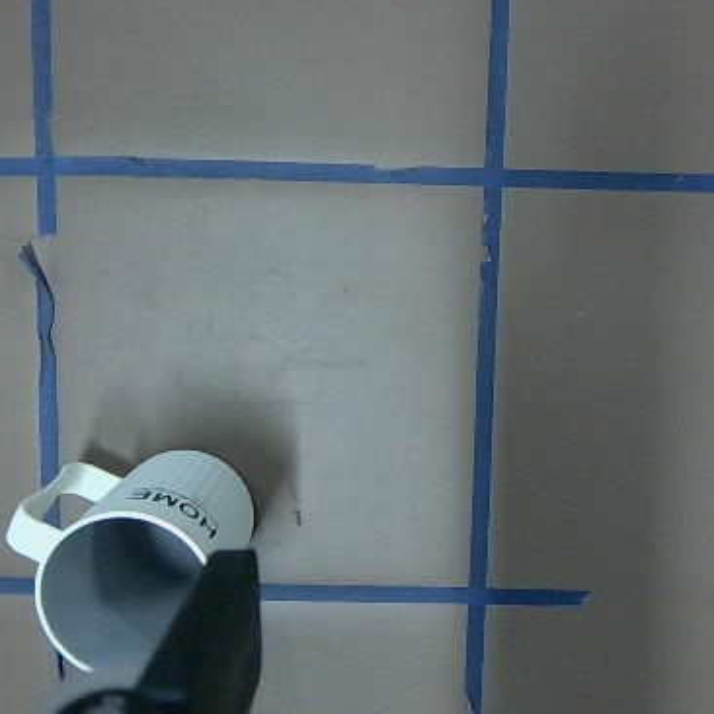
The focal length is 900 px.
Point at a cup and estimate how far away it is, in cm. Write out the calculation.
Position in the image: (116, 572)
Edges: (43, 627), (197, 451)
Size in the image = √((197 − 43)² + (627 − 451)²) = 234 px
Actual size ≈ 11.3 cm
Distance = focal length × actual size ÷ size in the image = 900 × 11.3 ÷ 234 = 43.5 cm
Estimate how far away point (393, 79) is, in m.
0.482
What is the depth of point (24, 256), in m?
0.491
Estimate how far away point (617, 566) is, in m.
0.518
